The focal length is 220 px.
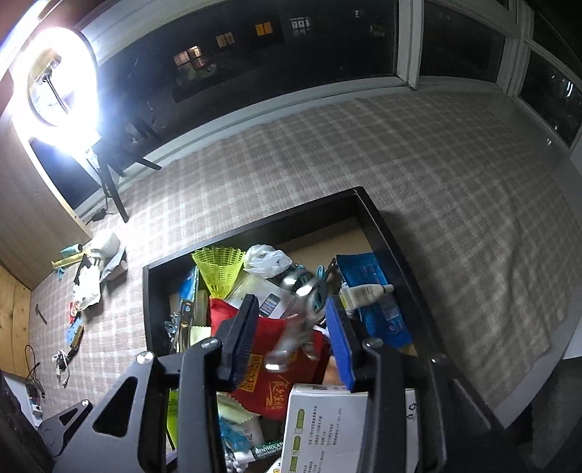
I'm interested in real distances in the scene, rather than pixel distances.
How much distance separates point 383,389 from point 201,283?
0.251 meters

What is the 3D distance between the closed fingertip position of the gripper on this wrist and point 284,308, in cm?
11.1

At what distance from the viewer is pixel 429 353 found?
180mm

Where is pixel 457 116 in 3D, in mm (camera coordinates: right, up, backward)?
(436, 334, -397)

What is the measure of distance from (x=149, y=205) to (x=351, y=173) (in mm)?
401

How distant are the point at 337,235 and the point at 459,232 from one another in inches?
7.63

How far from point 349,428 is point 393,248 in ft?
0.595

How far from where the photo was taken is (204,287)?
261mm

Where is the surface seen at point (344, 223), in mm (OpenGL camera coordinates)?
(72, 27, -303)

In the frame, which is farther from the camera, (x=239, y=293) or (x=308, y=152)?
(x=308, y=152)

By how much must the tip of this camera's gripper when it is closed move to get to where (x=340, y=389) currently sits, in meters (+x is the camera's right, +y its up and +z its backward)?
(0.036, -0.076, -0.013)

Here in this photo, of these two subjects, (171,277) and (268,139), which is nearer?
(171,277)

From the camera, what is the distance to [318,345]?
0.186 metres

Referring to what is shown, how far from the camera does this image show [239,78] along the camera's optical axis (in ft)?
1.307

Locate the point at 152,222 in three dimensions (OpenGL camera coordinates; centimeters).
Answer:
(-27.0, 4.0, -37.4)

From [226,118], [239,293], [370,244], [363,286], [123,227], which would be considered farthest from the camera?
[226,118]

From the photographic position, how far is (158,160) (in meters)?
0.459

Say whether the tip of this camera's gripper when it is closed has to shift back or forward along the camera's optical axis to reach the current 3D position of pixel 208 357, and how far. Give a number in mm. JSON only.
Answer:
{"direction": "back", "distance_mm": 59}

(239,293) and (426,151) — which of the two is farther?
(426,151)

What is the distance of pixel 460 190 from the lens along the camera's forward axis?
0.975ft

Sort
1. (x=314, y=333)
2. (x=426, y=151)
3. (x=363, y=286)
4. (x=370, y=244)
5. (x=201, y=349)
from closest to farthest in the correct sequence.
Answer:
(x=201, y=349) < (x=314, y=333) < (x=363, y=286) < (x=370, y=244) < (x=426, y=151)

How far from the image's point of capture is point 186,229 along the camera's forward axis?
0.347 m

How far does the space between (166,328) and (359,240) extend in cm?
28.7

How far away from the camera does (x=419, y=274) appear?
253 millimetres

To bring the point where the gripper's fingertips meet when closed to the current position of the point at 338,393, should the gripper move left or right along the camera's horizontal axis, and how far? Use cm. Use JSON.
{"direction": "right", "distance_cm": 3.3}

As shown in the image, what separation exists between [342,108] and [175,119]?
1.300 feet

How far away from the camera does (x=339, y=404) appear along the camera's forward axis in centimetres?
12.9
